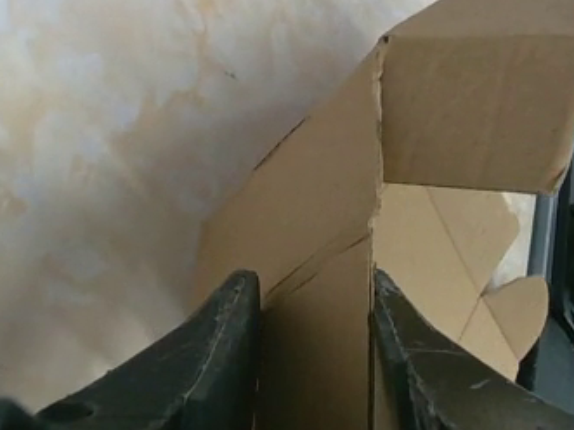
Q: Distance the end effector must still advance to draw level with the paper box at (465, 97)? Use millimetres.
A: about 37 millimetres
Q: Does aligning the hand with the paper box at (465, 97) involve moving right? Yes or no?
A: yes
